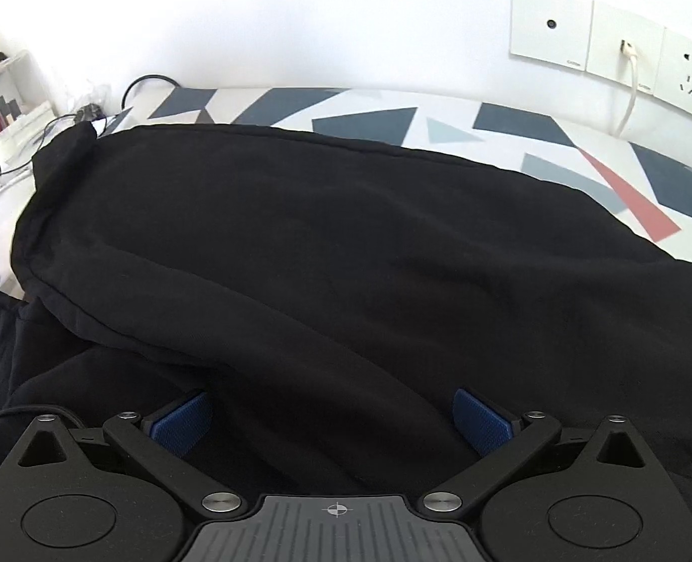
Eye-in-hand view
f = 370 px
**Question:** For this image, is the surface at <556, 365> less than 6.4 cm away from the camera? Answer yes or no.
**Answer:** no

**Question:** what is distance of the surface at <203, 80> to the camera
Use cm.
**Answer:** 47.8 cm

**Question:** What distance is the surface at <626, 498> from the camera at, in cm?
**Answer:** 4.5 cm

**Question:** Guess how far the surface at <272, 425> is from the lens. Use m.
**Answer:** 0.124 m

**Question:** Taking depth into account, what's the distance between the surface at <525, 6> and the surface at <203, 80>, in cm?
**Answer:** 44.4 cm

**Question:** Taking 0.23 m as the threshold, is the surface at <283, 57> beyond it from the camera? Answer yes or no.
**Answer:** yes

